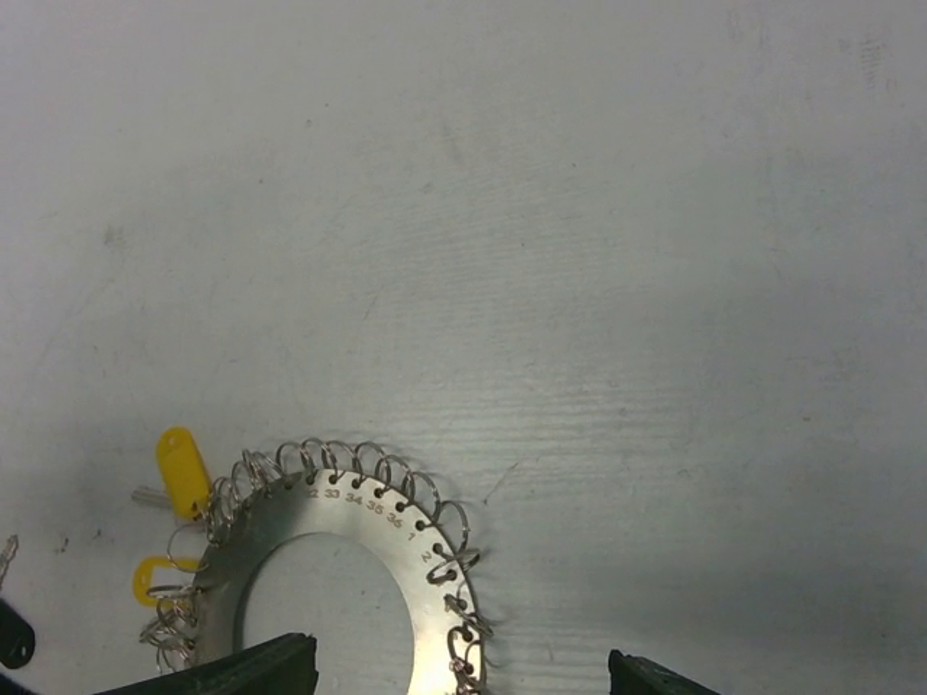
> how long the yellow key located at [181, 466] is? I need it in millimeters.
44
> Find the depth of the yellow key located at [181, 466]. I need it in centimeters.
27.0
